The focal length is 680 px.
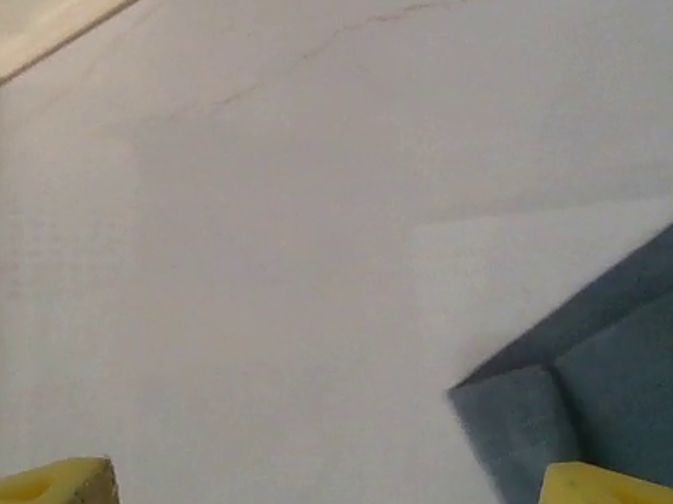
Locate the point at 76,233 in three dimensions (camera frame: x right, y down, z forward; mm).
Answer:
(-149, -10, 384)

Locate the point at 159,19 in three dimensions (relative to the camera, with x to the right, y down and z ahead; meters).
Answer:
(-0.088, -0.115, 0.332)

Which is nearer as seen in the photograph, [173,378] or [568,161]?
[568,161]

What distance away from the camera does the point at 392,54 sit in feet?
0.788

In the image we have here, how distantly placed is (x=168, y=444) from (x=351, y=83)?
192 mm

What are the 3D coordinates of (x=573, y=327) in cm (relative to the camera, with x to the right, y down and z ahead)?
(6.8, 2.2, 19.6)

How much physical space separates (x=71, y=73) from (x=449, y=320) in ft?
0.926

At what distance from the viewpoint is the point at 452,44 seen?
225 millimetres

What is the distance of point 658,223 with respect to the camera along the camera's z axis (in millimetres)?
183

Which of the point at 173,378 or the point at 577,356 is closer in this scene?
the point at 577,356

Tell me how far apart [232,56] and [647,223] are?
0.618ft

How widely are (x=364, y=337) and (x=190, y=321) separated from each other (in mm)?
103

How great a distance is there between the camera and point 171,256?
0.324m

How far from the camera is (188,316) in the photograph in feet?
1.037

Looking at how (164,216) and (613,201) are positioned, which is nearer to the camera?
(613,201)

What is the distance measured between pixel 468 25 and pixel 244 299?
143 millimetres

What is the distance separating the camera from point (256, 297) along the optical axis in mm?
286

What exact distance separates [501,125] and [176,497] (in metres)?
0.229

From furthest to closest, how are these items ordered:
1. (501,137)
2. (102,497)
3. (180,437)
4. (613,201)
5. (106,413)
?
1. (106,413)
2. (180,437)
3. (501,137)
4. (613,201)
5. (102,497)

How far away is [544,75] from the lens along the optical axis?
20.4 cm

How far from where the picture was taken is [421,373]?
231 millimetres

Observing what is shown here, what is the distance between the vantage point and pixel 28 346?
42.3 centimetres

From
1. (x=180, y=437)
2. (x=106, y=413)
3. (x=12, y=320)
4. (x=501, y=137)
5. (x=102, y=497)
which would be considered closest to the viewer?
(x=102, y=497)
